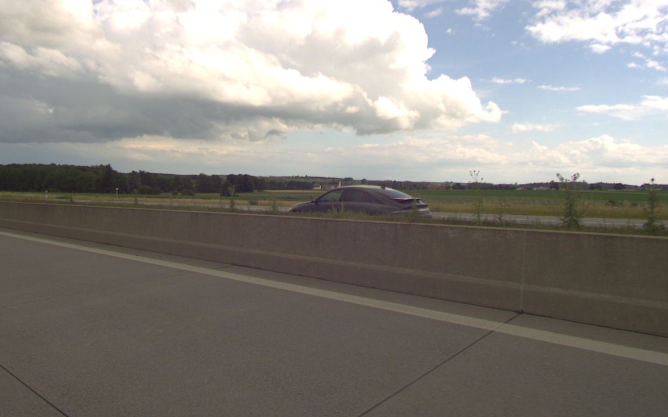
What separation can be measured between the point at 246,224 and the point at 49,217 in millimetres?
9226

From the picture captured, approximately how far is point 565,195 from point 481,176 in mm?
1204

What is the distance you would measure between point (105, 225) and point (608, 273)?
11170 millimetres

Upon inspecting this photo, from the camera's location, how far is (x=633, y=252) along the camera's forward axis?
16.1ft

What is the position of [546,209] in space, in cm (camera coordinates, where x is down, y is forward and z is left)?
(1, 1062, -466)

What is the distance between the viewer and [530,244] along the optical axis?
219 inches

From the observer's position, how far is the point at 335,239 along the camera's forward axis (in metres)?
7.25

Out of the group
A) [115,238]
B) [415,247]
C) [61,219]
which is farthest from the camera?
[61,219]

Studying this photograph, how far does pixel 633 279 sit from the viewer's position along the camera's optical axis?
4.85 meters

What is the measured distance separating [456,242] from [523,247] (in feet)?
2.67

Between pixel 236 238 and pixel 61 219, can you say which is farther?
pixel 61 219

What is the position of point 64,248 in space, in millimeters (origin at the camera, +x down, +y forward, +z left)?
(931, 11140, 6415)

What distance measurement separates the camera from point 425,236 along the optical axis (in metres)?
6.32

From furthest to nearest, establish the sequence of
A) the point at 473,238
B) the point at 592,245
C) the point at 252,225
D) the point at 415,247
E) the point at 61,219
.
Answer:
1. the point at 61,219
2. the point at 252,225
3. the point at 415,247
4. the point at 473,238
5. the point at 592,245

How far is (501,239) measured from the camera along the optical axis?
18.6ft

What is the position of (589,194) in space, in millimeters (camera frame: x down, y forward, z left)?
(-202, 6662, -3512)

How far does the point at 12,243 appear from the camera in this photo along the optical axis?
12300 mm

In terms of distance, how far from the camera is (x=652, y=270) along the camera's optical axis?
4780 mm

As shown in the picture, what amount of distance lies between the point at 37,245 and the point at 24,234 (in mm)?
3743

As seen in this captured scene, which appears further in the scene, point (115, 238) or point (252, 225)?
point (115, 238)

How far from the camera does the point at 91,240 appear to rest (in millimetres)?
12288

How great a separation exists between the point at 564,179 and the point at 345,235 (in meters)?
3.27

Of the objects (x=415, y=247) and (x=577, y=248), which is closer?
(x=577, y=248)
